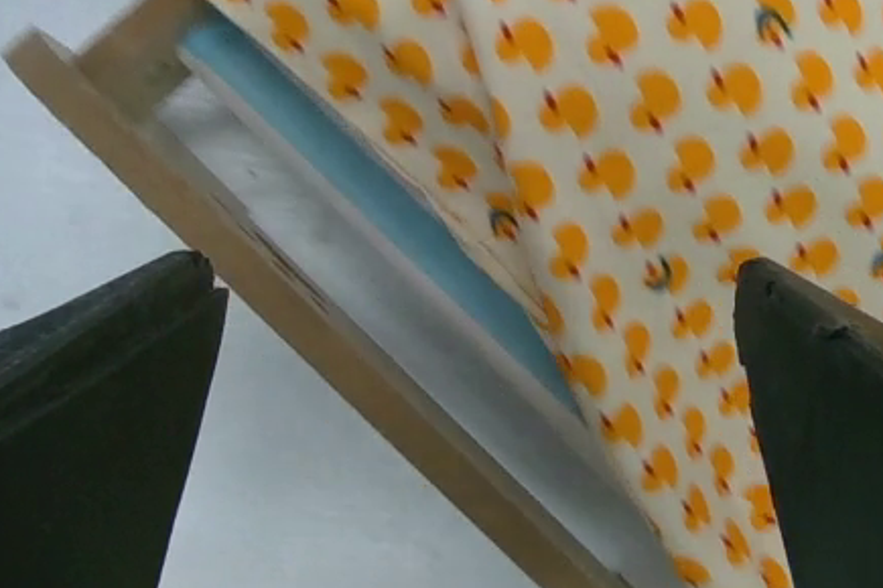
Going 39mm along the direction the fingers point: short of the wooden leg at (402,414) still? (Y/N)
Answer: N
Find the left/right offset of the wooden leg at (402,414) relative to the tips of the gripper. Use millimeters.
Answer: 24mm to the left
